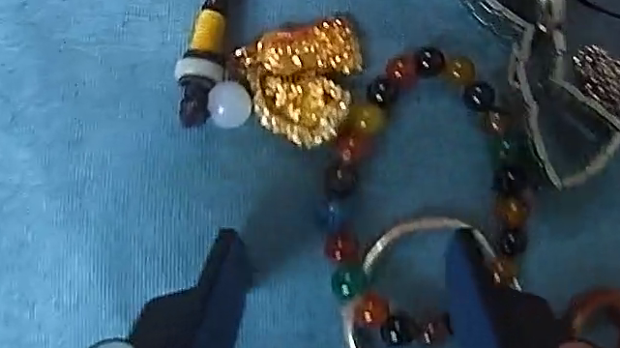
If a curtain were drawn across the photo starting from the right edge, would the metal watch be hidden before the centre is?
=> yes
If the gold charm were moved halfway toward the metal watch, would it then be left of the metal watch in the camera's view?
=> yes
